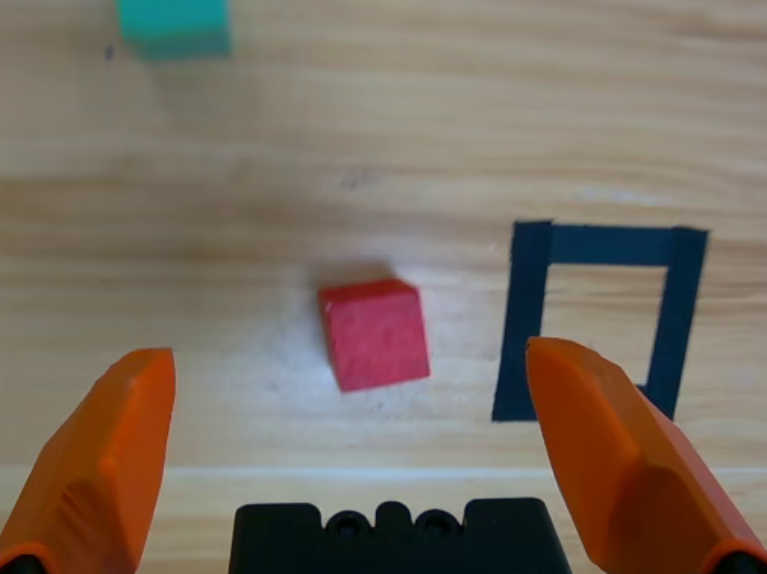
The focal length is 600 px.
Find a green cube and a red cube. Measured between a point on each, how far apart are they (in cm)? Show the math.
Green cube: pixel (173, 8), depth ≈ 21.7 cm
Red cube: pixel (372, 320), depth ≈ 25.2 cm
Offset across the image ≈ 13.7 cm
Depth offset = 25.2 - 21.7 = 3.5 cm
Total distance = √(offset across the image² + depth offset²) = √(13.7² + 3.5²) = 14.1 cm
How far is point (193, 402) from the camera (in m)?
0.29
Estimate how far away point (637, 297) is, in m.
0.30
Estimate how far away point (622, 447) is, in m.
0.10
